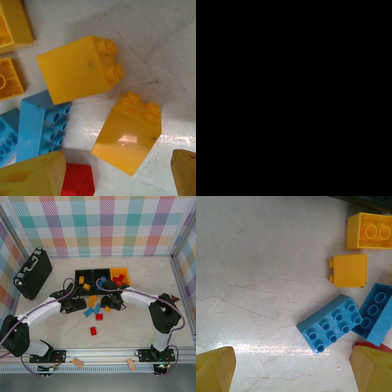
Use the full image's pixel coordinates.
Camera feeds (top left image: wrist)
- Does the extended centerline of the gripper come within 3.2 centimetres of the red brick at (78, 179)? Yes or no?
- No.
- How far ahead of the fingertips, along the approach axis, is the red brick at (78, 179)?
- 1 inch.
